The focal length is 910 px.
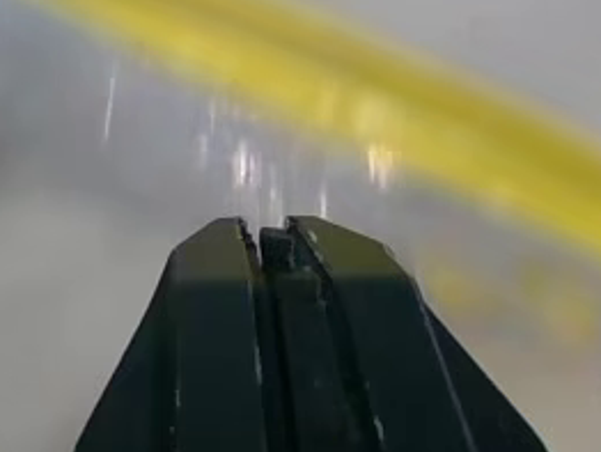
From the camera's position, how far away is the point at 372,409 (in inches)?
2.55

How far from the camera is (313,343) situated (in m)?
0.071

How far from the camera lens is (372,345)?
0.069 metres

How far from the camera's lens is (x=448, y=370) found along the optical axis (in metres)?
0.070

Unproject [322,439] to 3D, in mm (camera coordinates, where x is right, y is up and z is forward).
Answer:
(1, -15, 65)

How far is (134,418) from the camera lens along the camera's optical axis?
2.58 inches

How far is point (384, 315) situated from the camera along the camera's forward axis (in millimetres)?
72

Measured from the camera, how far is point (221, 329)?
70 millimetres

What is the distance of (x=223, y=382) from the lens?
0.066m

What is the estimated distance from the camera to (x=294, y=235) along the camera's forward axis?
8.5 cm
